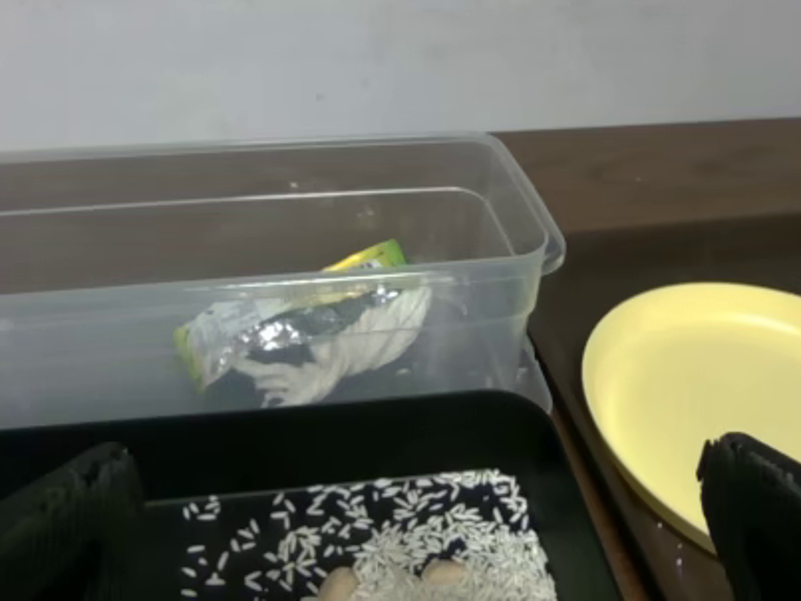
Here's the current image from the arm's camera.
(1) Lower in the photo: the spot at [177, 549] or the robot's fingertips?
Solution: the spot at [177, 549]
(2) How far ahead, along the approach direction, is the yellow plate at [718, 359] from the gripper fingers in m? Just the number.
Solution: 0.214
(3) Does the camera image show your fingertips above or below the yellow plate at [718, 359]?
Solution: below
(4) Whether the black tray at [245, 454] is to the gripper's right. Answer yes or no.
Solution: no
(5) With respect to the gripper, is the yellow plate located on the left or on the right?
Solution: right
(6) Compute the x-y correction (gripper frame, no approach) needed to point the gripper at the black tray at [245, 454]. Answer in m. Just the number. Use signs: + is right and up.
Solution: -0.070, -0.121
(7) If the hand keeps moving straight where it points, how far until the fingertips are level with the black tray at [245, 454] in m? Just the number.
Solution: 0.128
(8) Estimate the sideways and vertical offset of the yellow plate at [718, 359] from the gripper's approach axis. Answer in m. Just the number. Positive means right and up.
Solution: 0.163, -0.136
